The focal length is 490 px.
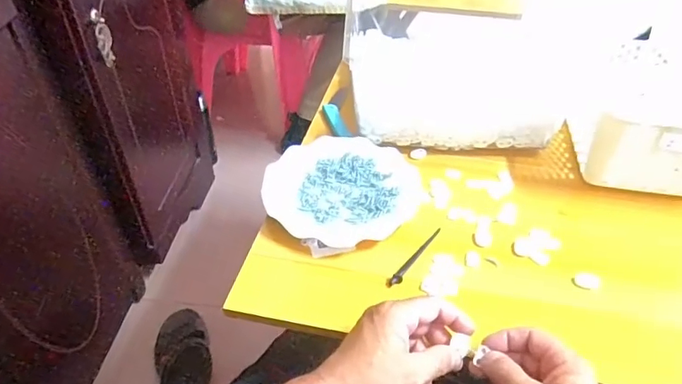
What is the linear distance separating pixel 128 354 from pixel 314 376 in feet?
2.540

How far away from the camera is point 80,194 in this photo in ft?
2.679

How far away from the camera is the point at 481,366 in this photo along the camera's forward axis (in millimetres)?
416

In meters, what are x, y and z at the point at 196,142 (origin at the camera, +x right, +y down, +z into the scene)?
(-0.353, -0.121, 1.203)

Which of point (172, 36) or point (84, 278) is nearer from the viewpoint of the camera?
point (84, 278)

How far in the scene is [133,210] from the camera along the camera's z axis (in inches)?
37.59

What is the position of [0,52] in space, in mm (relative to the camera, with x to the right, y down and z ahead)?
(-443, -181, 639)

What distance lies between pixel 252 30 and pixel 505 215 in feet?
3.422

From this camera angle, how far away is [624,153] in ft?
1.881

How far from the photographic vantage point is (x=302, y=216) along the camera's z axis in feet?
1.859

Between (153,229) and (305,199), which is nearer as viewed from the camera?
(305,199)

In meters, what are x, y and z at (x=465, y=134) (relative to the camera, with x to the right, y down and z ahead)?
(0.166, -0.076, 0.658)

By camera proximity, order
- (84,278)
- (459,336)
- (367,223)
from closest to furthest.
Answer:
(459,336) < (367,223) < (84,278)

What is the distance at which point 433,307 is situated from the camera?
416mm

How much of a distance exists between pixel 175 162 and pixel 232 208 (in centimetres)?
25.8

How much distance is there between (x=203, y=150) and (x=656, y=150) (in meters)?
0.991

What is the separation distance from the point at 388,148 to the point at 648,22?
1.821 metres

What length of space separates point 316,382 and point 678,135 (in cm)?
47.6

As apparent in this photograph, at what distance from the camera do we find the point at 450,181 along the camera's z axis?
2.043ft

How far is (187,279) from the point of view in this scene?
111.7 cm

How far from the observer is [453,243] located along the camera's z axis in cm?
54.8

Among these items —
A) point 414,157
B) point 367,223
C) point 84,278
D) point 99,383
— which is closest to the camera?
point 367,223

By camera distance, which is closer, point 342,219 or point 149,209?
point 342,219
